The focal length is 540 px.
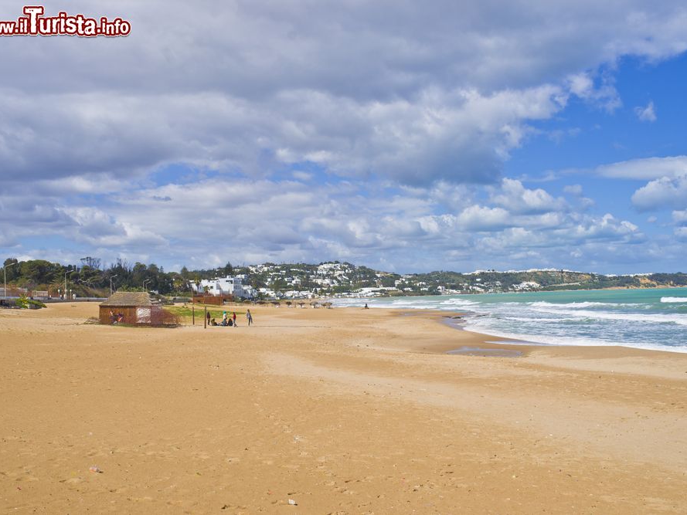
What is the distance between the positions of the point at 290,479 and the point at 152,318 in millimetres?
30461

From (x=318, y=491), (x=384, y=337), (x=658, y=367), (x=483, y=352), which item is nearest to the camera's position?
(x=318, y=491)

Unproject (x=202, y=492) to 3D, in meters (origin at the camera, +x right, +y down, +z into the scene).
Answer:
(-1.68, 2.82, 6.46)

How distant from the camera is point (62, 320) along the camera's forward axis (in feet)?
120

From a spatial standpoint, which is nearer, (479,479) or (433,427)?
(479,479)

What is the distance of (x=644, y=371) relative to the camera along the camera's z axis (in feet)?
59.5

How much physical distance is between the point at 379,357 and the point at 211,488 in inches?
596

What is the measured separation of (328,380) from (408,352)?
1021 centimetres

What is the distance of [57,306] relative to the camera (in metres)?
55.6

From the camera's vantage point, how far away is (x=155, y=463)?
295 inches

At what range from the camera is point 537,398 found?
1309 cm

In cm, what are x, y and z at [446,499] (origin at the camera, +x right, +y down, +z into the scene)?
(126, 297, 652)

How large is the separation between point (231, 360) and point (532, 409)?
10.5 meters

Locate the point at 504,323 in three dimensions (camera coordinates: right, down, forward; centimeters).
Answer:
(1336, 554, 4417)

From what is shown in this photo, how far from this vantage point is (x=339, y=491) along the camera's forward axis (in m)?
6.72

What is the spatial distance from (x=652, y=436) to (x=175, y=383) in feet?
35.2

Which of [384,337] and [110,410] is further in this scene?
[384,337]

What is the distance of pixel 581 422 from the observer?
420 inches

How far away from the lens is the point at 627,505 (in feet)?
21.3

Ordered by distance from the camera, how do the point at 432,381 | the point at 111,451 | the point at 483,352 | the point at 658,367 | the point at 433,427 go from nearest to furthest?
the point at 111,451 < the point at 433,427 < the point at 432,381 < the point at 658,367 < the point at 483,352

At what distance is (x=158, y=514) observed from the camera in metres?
5.76

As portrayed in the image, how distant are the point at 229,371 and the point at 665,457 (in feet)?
37.3
